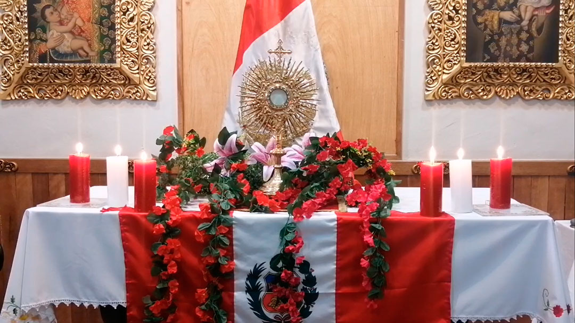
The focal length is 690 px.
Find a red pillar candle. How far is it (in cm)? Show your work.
Pixel: (431, 187)
Endpoints: (430, 216), (432, 147)
Size in pixels = √((432 - 430)² + (216 - 147)²) = 69 px
Actual size ≈ 21.3 cm
Depth = focal length × actual size / size in pixels = 690 × 21.3 / 69 = 213.0 cm
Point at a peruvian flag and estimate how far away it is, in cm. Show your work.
Pixel: (317, 270)
Endpoints: (126, 265), (451, 270)
Size in pixels = √((451 - 126)² + (270 - 265)²) = 325 px
Actual size ≈ 100.7 cm
Depth = focal length × actual size / size in pixels = 690 × 100.7 / 325 = 213.8 cm
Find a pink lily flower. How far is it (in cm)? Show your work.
Pixel: (268, 158)
Endpoints: (249, 155), (301, 160)
Size in pixels = √((301 - 249)² + (160 - 155)²) = 52 px
Actual size ≈ 17.5 cm
Depth = focal length × actual size / size in pixels = 690 × 17.5 / 52 = 232.2 cm
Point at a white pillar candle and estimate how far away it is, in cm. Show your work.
Pixel: (460, 184)
Endpoints: (459, 148), (462, 213)
Size in pixels = √((462 - 459)² + (213 - 148)²) = 65 px
Actual size ≈ 20.5 cm
Depth = focal length × actual size / size in pixels = 690 × 20.5 / 65 = 217.6 cm
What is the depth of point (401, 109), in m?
3.187
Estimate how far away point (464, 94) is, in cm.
315.8
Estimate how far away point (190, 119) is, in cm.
322.3
